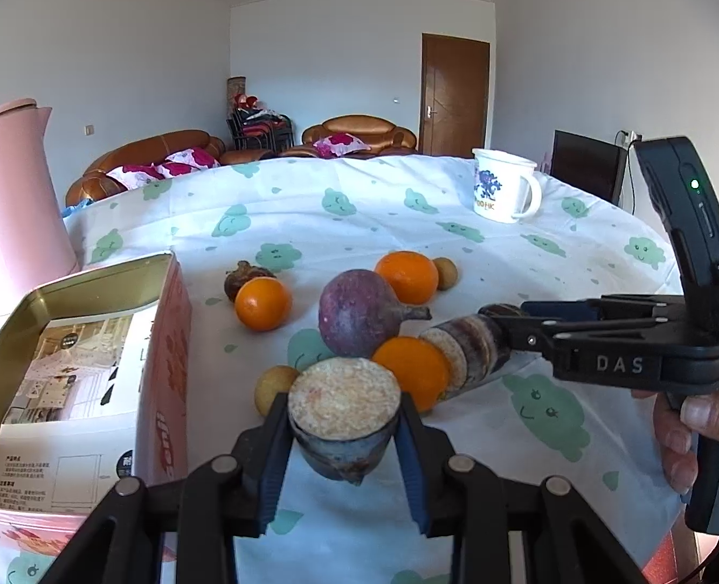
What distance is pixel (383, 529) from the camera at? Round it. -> Maybe 4 inches.
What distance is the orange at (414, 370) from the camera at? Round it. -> Maybe 6 inches.
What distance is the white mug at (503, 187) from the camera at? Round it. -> Maybe 16 inches.
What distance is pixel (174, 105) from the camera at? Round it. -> Maybe 109 inches.
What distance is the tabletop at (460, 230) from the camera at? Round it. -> Maybe 15 inches.
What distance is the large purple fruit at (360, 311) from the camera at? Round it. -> Maybe 7 inches.
